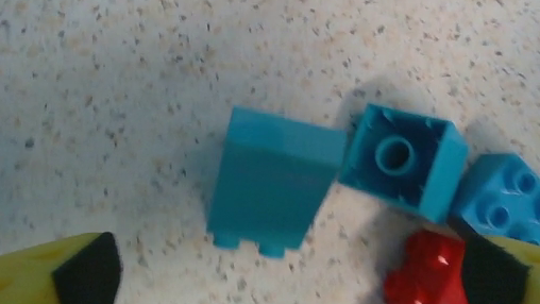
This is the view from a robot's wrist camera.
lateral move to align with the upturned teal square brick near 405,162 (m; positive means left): -0.039
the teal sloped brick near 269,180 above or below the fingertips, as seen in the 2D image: above
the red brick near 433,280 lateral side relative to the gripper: right
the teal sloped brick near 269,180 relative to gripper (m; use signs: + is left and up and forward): 0.006, 0.003, 0.025
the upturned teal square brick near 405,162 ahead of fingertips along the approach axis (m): 0.051
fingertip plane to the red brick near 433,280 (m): 0.023
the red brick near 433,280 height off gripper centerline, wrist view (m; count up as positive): -0.035
